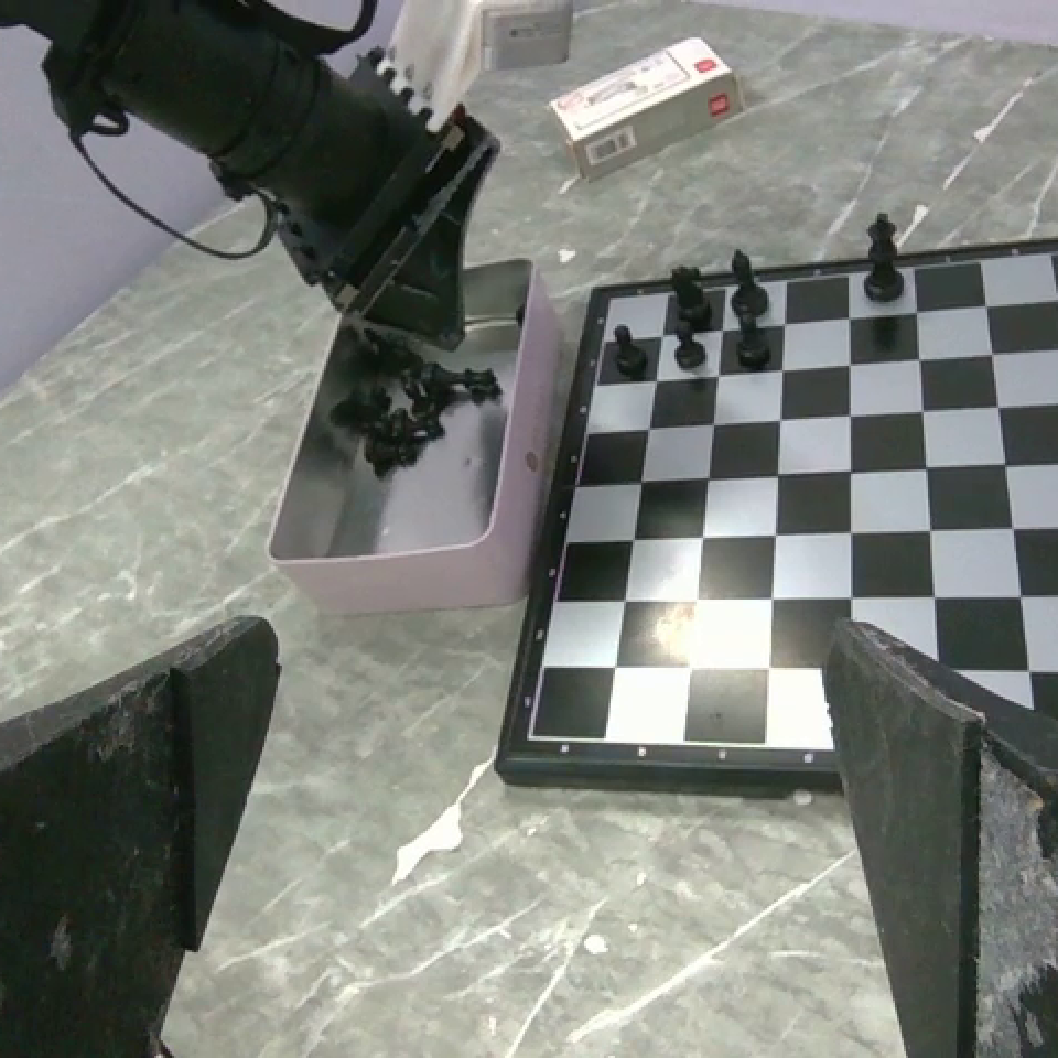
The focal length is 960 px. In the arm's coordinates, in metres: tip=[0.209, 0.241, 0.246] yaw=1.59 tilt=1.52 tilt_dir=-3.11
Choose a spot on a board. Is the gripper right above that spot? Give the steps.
Board: at (946, 483)
Spot straight below the gripper: (749, 978)
Offset right in the image ≈ 0.104 m
Offset up in the image ≈ 0.184 m
Image right, in the arm's axes = (cos(yaw), sin(yaw)) = (cos(1.59), sin(1.59)) = (-0.019, 1.000)
Image up, in the arm's axes = (-sin(yaw), cos(yaw)) = (-1.000, -0.019)
Move = offset right · image right + offset up · image up = 0.104 · (-0.019, 1.000) + 0.184 · (-1.000, -0.019) = (-0.186, 0.101) m
New position = tip + move = (0.209, 0.241) + (-0.186, 0.101) = (0.023, 0.342) m
Distance to move = √((-0.186)² + 0.101²) = 0.212 m
Lined up (within 0.02 m)? 0.212 ≥ 0.02, so no
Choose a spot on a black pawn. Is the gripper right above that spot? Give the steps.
Black pawn: at (633, 362)
Spot straight below the gripper: (749, 978)
Offset right in the image ≈ -0.027 m
Offset up in the image ≈ 0.289 m
Image right, in the arm's axes = (cos(yaw), sin(yaw)) = (cos(1.59), sin(1.59)) = (-0.019, 1.000)
Image up, in the arm's axes = (-sin(yaw), cos(yaw)) = (-1.000, -0.019)
Move = offset right · image right + offset up · image up = -0.027 · (-0.019, 1.000) + 0.289 · (-1.000, -0.019) = (-0.288, -0.032) m
New position = tip + move = (0.209, 0.241) + (-0.288, -0.032) = (-0.079, 0.209) m
Distance to move = √((-0.288)² + (-0.032)²) = 0.290 m
Lined up (within 0.02 m)? 0.290 ≥ 0.02, so no
